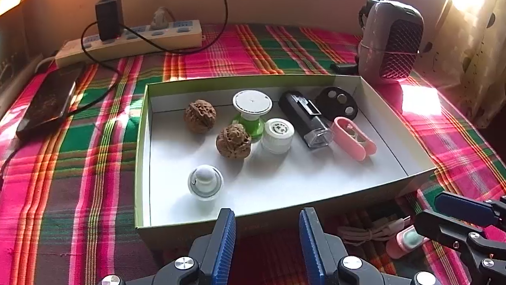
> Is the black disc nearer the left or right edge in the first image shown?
Right.
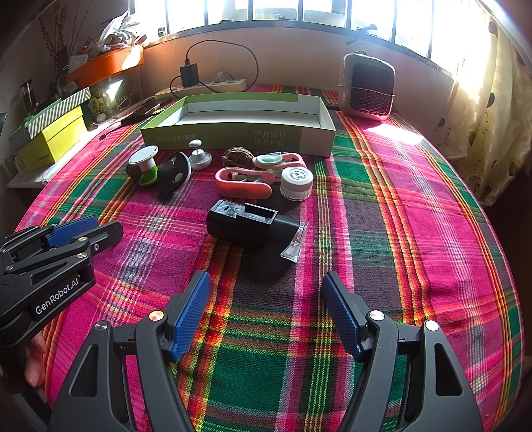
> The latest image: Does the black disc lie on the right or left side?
Left.
